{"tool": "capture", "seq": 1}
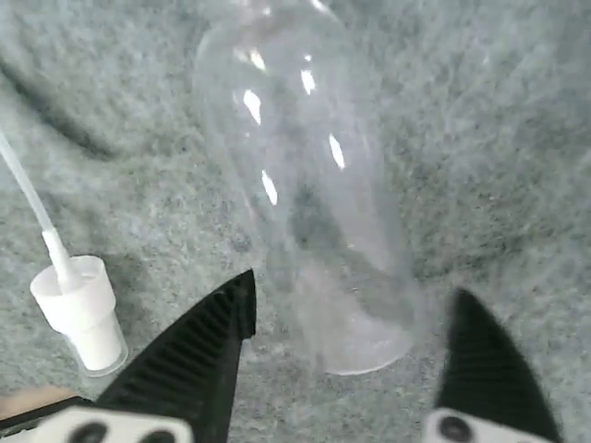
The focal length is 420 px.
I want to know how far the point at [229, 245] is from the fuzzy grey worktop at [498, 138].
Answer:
roughly 99 mm
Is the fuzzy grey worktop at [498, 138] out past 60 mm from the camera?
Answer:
yes
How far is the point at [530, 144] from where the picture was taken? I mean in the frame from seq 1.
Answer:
134 mm.
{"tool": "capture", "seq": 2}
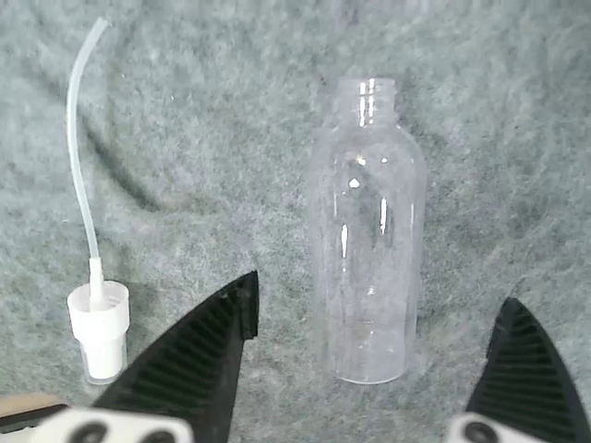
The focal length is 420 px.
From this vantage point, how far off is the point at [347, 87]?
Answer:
It's about 166 mm away.
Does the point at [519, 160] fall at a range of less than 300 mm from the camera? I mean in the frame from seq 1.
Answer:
yes
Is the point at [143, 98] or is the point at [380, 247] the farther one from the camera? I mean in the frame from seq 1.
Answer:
The point at [380, 247], by depth.
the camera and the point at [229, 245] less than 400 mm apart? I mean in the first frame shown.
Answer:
yes
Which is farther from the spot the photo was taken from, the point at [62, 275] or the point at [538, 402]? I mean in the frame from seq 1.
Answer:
I'd go with the point at [62, 275].
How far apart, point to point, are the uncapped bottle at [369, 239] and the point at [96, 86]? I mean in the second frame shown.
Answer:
It comes to 129 mm.
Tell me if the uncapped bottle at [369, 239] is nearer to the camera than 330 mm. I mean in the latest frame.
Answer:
yes
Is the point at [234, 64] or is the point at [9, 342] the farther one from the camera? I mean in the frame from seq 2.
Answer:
That's the point at [9, 342].
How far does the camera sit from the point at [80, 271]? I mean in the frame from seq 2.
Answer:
Roughly 186 mm from the viewpoint.
